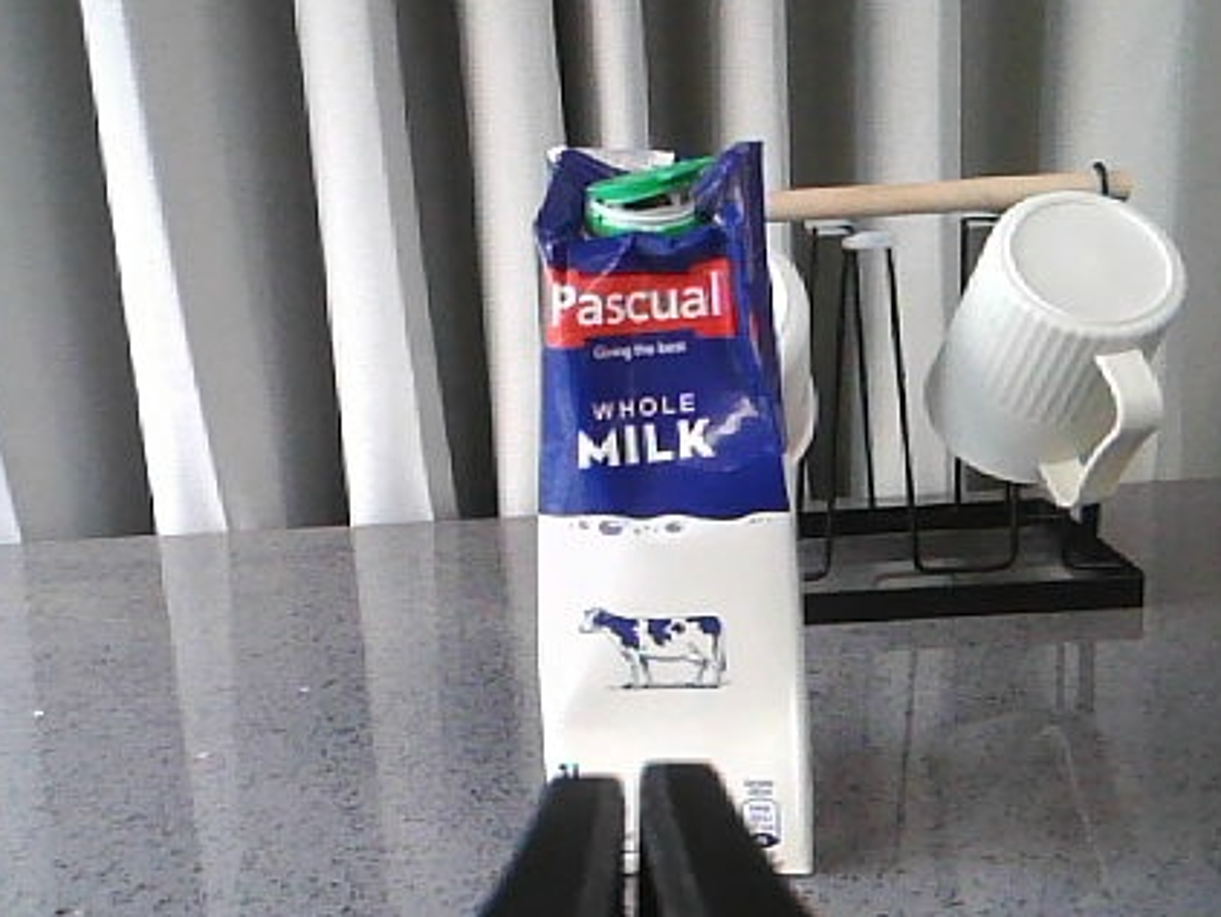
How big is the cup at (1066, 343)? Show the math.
Real span ≈ 11.8 cm
Opposite edges: (1010, 478), (1125, 206)
Span in the image = √((1125 − 1010)² + (478 − 206)²) = 295 px
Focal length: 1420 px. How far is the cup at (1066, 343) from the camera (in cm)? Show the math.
Distance from the camera = focal length × real span ÷ span in the image = 1420 × 11.8 ÷ 295 = 56.8 cm
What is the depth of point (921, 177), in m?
0.740
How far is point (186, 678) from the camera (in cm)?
58.5
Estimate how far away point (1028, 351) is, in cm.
54.8
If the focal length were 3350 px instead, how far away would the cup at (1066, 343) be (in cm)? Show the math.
Distance from the camera = focal length × real span ÷ span in the image = 3350 × 11.8 ÷ 295 = 134.0 cm
